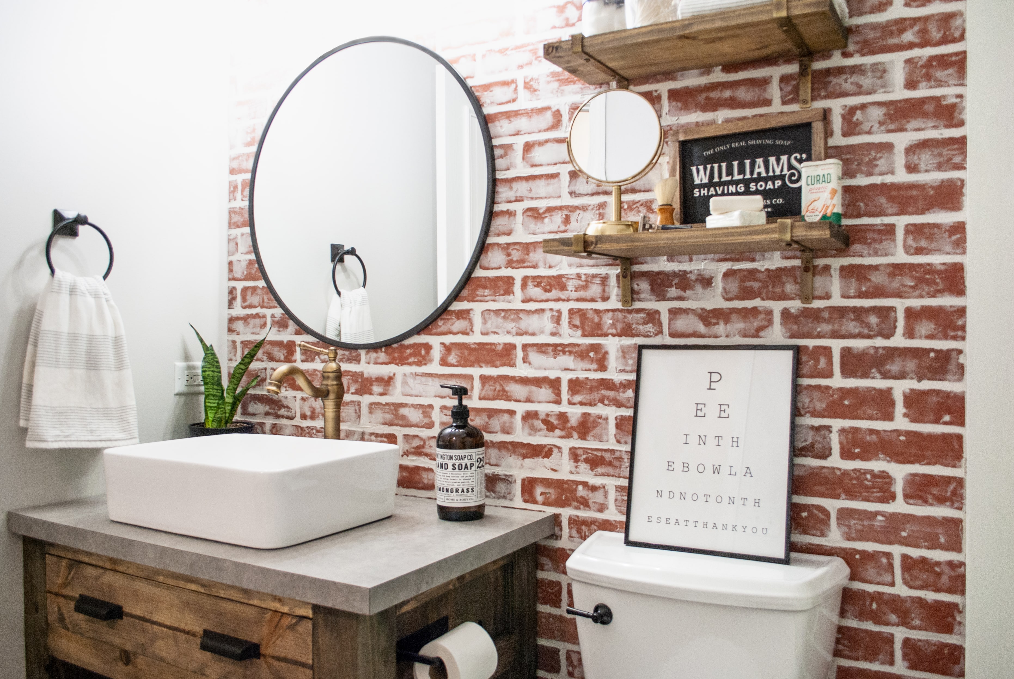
depth from camera for the black plant pot
Answer: 2.02 meters.
depth from camera for the toilet tank lid
Answer: 1.52 meters.
depth from camera for the amber glass soap bottle
Answer: 1.70 meters.
